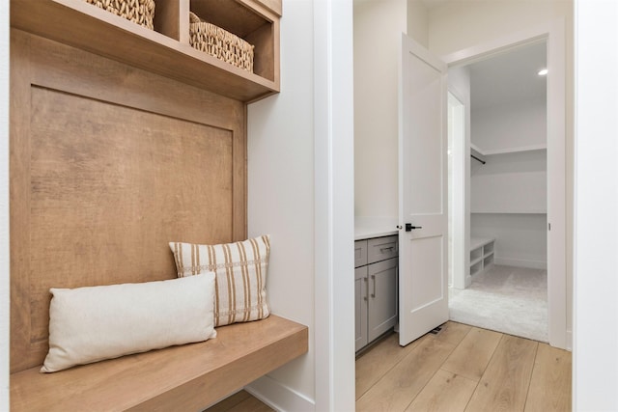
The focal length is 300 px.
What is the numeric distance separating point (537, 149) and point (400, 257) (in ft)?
11.9

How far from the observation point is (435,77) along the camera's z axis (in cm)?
248

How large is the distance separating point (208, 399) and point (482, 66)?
4.26 meters

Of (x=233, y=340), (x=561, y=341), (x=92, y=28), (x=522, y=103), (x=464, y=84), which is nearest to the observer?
(x=92, y=28)

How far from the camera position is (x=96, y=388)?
3.00 feet

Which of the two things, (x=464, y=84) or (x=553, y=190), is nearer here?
(x=553, y=190)

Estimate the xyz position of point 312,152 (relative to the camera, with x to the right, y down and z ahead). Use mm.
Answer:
(15, -235, 1339)

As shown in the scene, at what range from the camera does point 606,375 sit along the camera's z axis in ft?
2.60

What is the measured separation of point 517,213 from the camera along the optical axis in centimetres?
483

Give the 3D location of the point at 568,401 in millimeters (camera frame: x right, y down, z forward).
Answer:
(1292, 977, 1507)

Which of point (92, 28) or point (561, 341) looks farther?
point (561, 341)

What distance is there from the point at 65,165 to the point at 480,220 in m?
5.70

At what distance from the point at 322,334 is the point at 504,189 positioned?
4777mm

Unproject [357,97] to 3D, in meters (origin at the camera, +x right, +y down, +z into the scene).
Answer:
(0.44, -0.97, 2.72)

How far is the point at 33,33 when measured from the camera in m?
1.03

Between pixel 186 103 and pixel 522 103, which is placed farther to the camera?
pixel 522 103

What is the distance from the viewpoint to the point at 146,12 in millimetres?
1105

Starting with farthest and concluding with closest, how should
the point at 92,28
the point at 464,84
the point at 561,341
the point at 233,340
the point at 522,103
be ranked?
the point at 522,103, the point at 464,84, the point at 561,341, the point at 233,340, the point at 92,28

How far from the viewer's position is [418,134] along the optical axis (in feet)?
7.53

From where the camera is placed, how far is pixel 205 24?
129cm

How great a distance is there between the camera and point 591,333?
2.67 ft

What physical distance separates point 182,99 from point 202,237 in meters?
0.66

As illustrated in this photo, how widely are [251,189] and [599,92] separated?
1395mm
